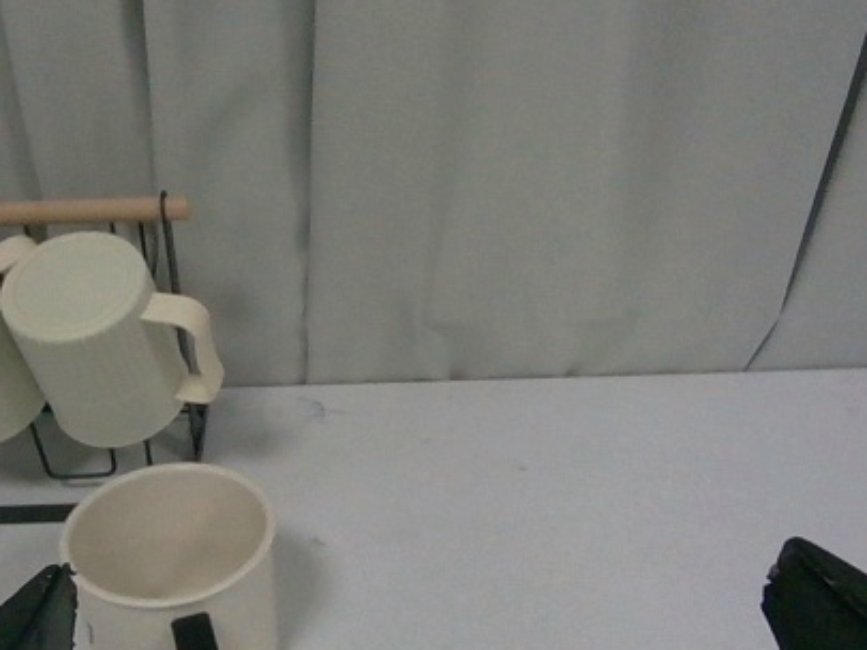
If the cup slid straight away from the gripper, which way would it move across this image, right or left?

Left.

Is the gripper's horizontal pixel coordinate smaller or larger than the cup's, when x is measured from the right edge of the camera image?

Smaller.

